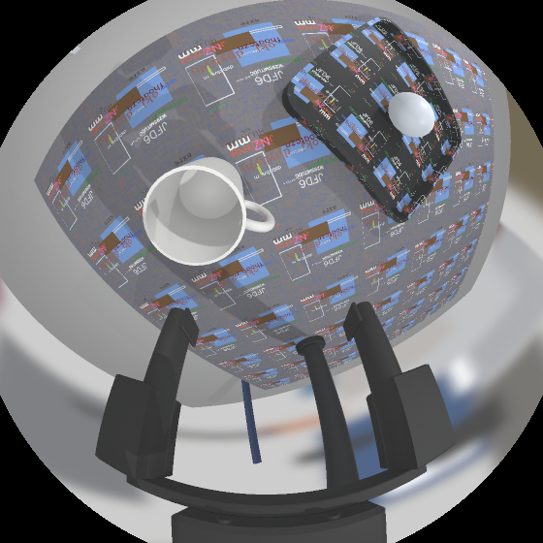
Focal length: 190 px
> Of the two, the tray at pixel (368, 117) and the ball at pixel (407, 118), which one is farther back?
(A) the tray
(B) the ball
(A)
> Of the two, the spot at (290, 177) and the spot at (200, 367), which one is farther back?
(A) the spot at (200, 367)
(B) the spot at (290, 177)
(A)
> Of the two, the spot at (205, 282) and the mug at pixel (200, 212), which one is farther back?
(A) the mug at pixel (200, 212)
(B) the spot at (205, 282)
(B)
> Of the two, the spot at (410, 201) and the spot at (135, 167), which one is farther back?
(A) the spot at (135, 167)
(B) the spot at (410, 201)
(B)
> Q: distance between the spot at (135, 167) and the ball at pixel (407, 118)?
(A) 36.8 centimeters
(B) 20.3 centimeters
(C) 6.2 centimeters
(D) 11.2 centimeters
(A)
> How far from the spot at (133, 245) is the mug at pixel (200, 212)?
(A) 13.4 centimeters
(B) 6.8 centimeters
(C) 9.6 centimeters
(A)
> is the camera less than 20 centimeters away from the spot at (133, 245)
(A) Yes
(B) No
(B)
> How far does the spot at (199, 223) lie from the point of view of this shot?
(A) 49.4 centimeters
(B) 108.3 centimeters
(C) 22.5 centimeters
(C)
